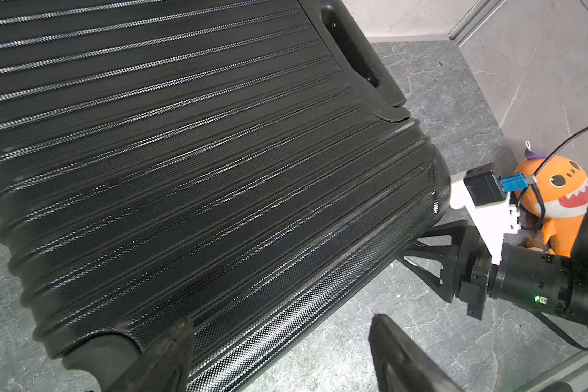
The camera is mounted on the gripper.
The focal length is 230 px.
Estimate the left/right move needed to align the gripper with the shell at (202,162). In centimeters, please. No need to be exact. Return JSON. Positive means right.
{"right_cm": -6}
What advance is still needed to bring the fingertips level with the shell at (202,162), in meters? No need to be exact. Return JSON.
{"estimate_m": 0.10}
